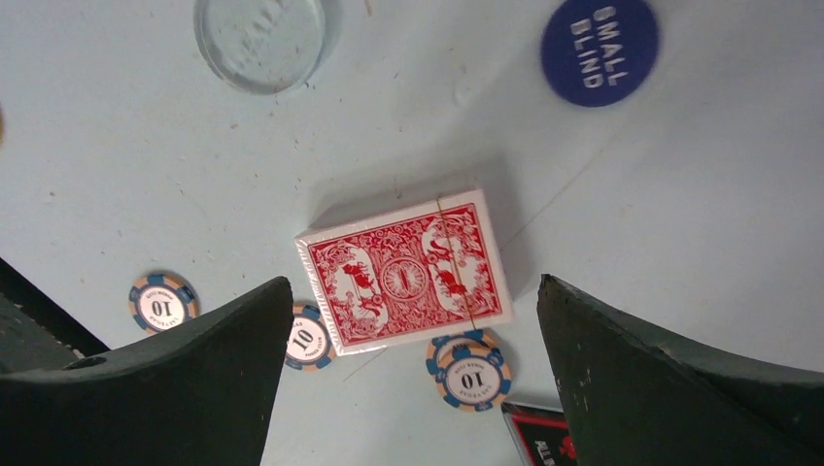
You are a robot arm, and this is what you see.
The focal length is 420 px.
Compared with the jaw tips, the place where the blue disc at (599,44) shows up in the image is higher.
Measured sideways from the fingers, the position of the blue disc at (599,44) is 7.7 centimetres to the right.
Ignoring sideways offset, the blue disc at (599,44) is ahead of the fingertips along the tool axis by 8.9 centimetres.
